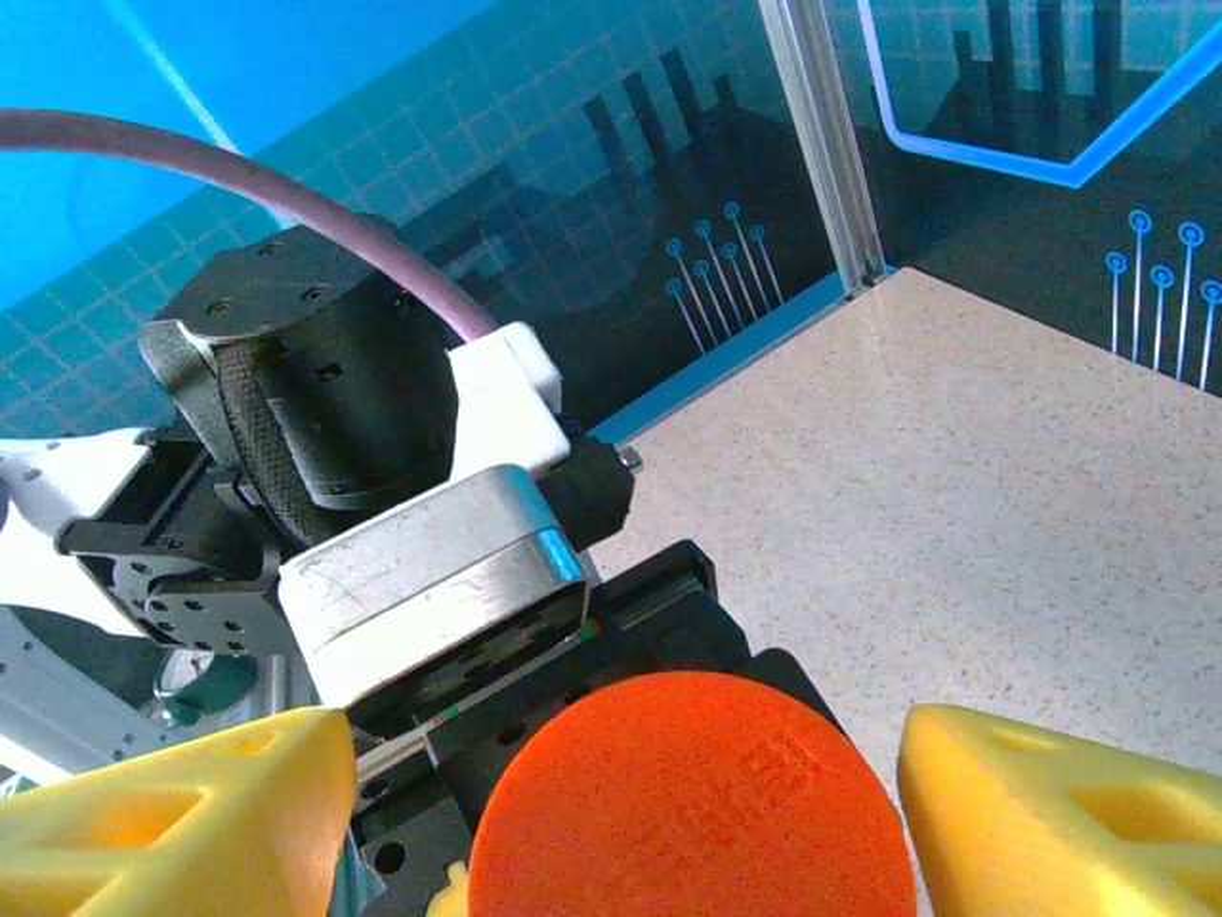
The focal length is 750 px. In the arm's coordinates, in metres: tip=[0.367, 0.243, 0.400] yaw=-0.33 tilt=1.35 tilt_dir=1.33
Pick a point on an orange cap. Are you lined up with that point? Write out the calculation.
Orange cap: pixel (690, 793)
Spot straight below the gripper: (624, 743)
Offset right in the picture ≈ 0.008 m
Offset up in the picture ≈ -0.008 m
Picture right, in the arm's axes = (cos(yaw), sin(yaw)) = (cos(-0.33), sin(-0.33)) = (0.946, -0.324)
Picture up, in the arm's axes = (-sin(yaw), cos(yaw)) = (0.324, 0.946)
Move = offset right * picture right + offset up * picture up = 0.008 * (0.946, -0.324) + (-0.008) * (0.324, 0.946) = (0.005, -0.010) m
Goal = tip + move = (0.367, 0.243) + (0.005, -0.010) = (0.372, 0.233) m
Distance to move = sqrt(0.005^2 + (-0.010)^2) = 0.011 m
Lined up (within 0.02 m)? 0.011 < 0.02, so yes
